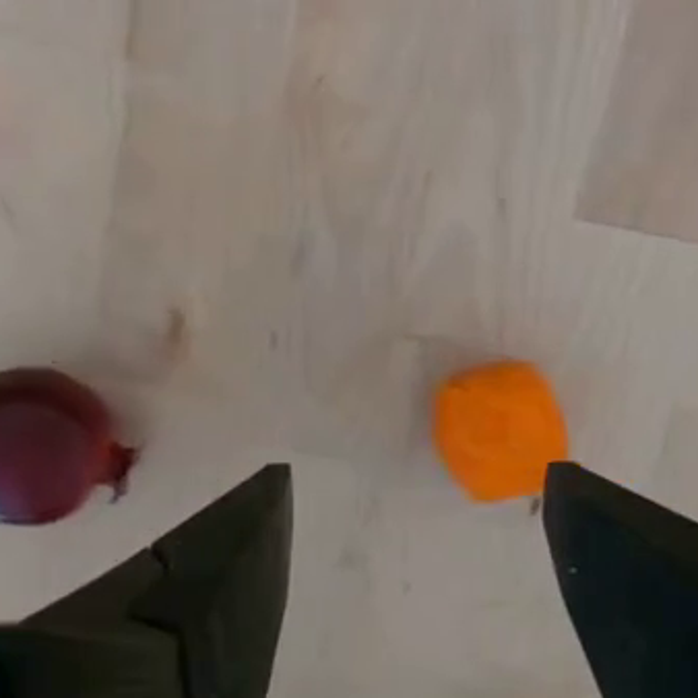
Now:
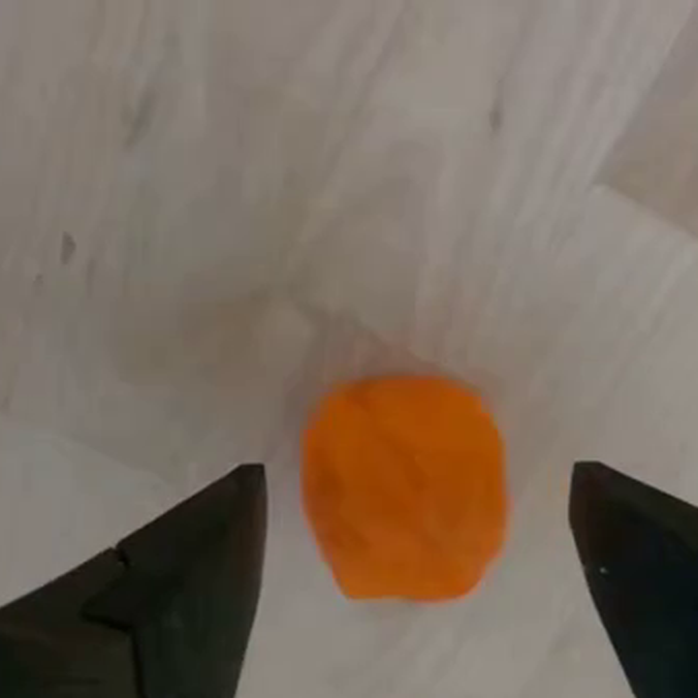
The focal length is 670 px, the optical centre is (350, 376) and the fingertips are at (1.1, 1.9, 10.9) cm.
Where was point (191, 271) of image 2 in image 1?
[342, 334]
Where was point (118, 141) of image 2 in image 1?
[289, 272]
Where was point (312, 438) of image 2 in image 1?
[434, 415]
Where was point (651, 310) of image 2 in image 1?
[633, 293]
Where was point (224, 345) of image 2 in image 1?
[369, 372]
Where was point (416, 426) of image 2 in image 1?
[494, 392]
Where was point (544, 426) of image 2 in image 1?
[581, 381]
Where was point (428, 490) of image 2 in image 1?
[509, 429]
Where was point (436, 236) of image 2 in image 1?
[483, 281]
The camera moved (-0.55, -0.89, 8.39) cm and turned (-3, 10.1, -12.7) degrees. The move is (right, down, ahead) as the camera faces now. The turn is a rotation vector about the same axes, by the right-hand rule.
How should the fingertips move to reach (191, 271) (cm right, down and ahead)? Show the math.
Same point in image 1: (342, 334)
Lens distortion: small
Corrected for the turn = (342, 334) rotated by (3, -10.1, 12.7) degrees = (237, 284)
Parallax in x = 237 - 191 = 46 px
Pixels from centre = 237 - 350 = -113 px
Depth = (focal length × move right - pixels from centre × move ahead) / parallax = (670 × (-0.55) - (-113) × 8.39) / 46 = (-368.5 - (-948.07)) / 46 = 579.57 / 46 = 12.6 cm
Right of the camera = (x - centre x) × depth / focal length = (191 - 350) × 12.6 / 670 = -3.0 cm
Down from the camera = (y - centre y) × depth / focal length = (271 - 376) × 12.6 / 670 = -2.0 cm
Offset = (right, down, depth) - fingertips = (-3.0, -2.0, 12.6) - (1.1, 1.9, 10.9) = (-4.1, -3.9, 1.7) cm
Between the fingers? no
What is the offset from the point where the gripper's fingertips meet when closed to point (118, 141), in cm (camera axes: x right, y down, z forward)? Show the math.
Same point in image 1: (289, 272)
Lens distortion: small
Corrected for the turn = (289, 272) rotated by (3, -10.1, 12.7) degrees = (196, 208)
Parallax in x = 196 - 118 = 78 px
Pixels from centre = 196 - 350 = -154 px
Depth = (focal length × move right - pixels from centre × move ahead) / parallax = (670 × (-0.55) - (-154) × 8.39) / 78 = (-368.5 - (-1292.06)) / 78 = 923.56 / 78 = 11.8 cm
Right of the camera = (x - centre x) × depth / focal length = (118 - 350) × 11.8 / 670 = -4.1 cm
Down from the camera = (y - centre y) × depth / focal length = (141 - 376) × 11.8 / 670 = -4.1 cm
Offset = (right, down, depth) - fingertips = (-4.1, -4.1, 11.8) - (1.1, 1.9, 10.9) = (-5.2, -6.0, 0.9) cm
Between the fingers? no
